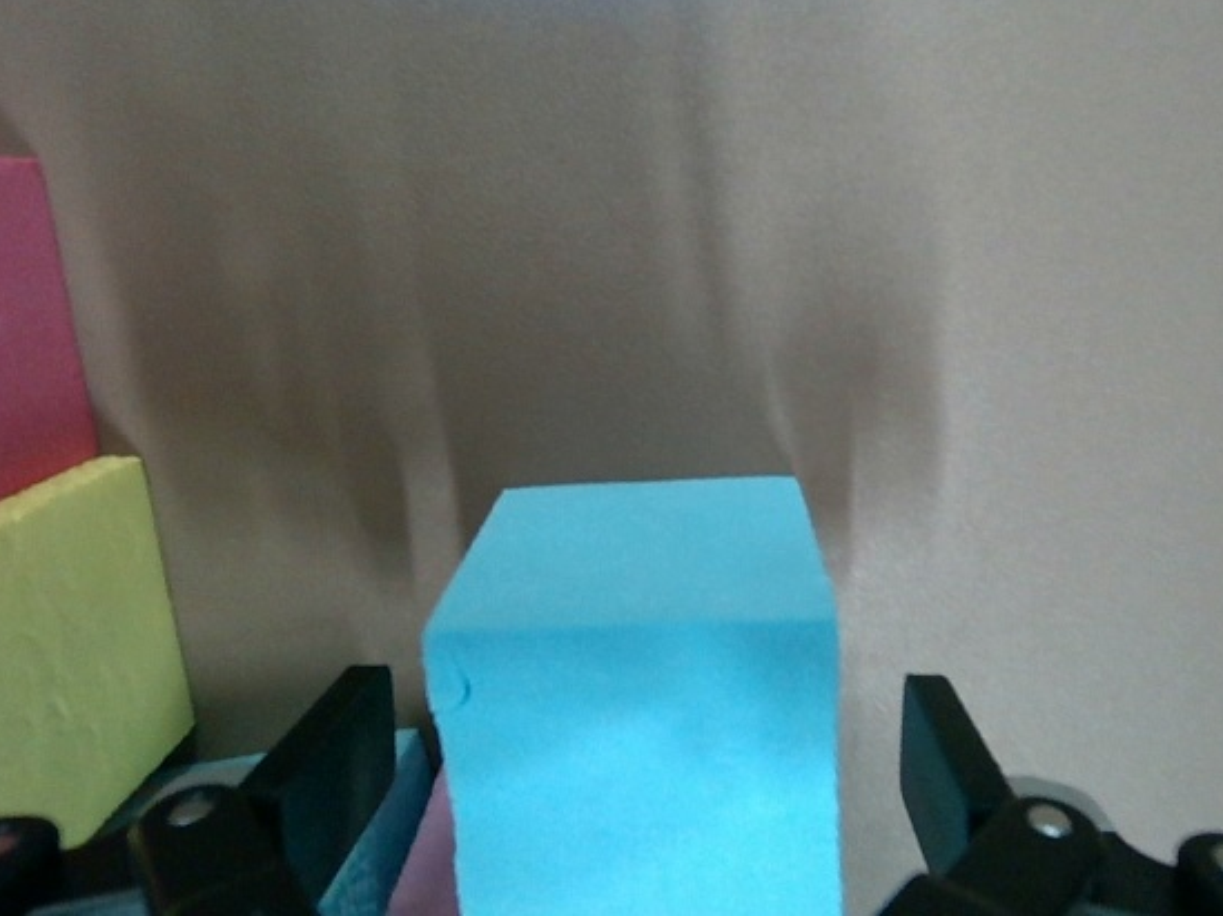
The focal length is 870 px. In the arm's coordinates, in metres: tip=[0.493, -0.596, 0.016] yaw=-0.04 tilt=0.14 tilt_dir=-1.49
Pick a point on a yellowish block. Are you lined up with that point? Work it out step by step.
Yellowish block: pixel (85, 683)
Where the gripper would land: (650, 717)
Error right in the picture ~ -0.105 m
Error up in the picture ~ 0.011 m
Picture right, in the arm's axes = (cos(yaw), sin(yaw)) = (cos(-0.04), sin(-0.04)) = (0.999, -0.040)
Picture up, in the arm's axes = (-sin(yaw), cos(yaw)) = (0.040, 0.999)
Move = error right * picture right + error up * picture up = -0.105 * (0.999, -0.040) + 0.011 * (0.040, 0.999) = (-0.104, 0.015) m
Target = tip + move = (0.493, -0.596) + (-0.104, 0.015) = (0.389, -0.581) m
Length of the move = sqrt((-0.104)**2 + 0.015**2) = 0.105 m
Lined up (within 0.02 m)? 0.105 >= 0.02, so no
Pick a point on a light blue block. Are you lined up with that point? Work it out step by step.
Light blue block: pixel (631, 638)
Where the gripper would land: (650, 717)
Error right in the picture ~ 0.001 m
Error up in the picture ~ 0.039 m
Picture right, in the arm's axes = (cos(yaw), sin(yaw)) = (cos(-0.04), sin(-0.04)) = (0.999, -0.040)
Picture up, in the arm's axes = (-sin(yaw), cos(yaw)) = (0.040, 0.999)
Move = error right * picture right + error up * picture up = 0.001 * (0.999, -0.040) + 0.039 * (0.040, 0.999) = (0.003, 0.039) m
Target = tip + move = (0.493, -0.596) + (0.003, 0.039) = (0.496, -0.557) m
Length of the move = sqrt(0.003**2 + 0.039**2) = 0.039 m
Lined up (within 0.02 m)? 0.039 >= 0.02, so no
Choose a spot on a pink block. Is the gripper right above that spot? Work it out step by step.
Pink block: pixel (41, 435)
Where the gripper would land: (650, 717)
Error right in the picture ~ -0.114 m
Error up in the picture ~ 0.054 m
Picture right, in the arm's axes = (cos(yaw), sin(yaw)) = (cos(-0.04), sin(-0.04)) = (0.999, -0.040)
Picture up, in the arm's axes = (-sin(yaw), cos(yaw)) = (0.040, 0.999)
Move = error right * picture right + error up * picture up = -0.114 * (0.999, -0.040) + 0.054 * (0.040, 0.999) = (-0.112, 0.059) m
Target = tip + move = (0.493, -0.596) + (-0.112, 0.059) = (0.381, -0.537) m
Length of the move = sqrt((-0.112)**2 + 0.059**2) = 0.127 m
Lined up (within 0.02 m)? 0.127 >= 0.02, so no
